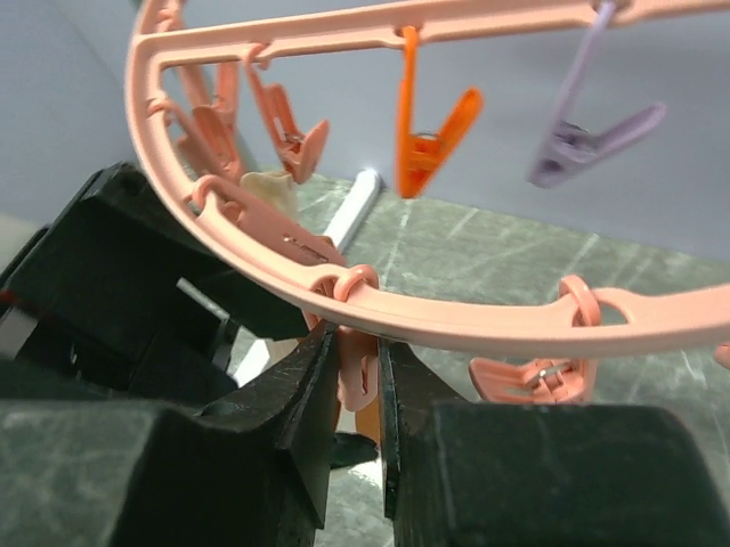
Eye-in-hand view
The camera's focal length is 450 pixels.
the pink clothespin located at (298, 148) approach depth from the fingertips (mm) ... 110
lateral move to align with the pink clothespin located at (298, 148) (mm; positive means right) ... -34
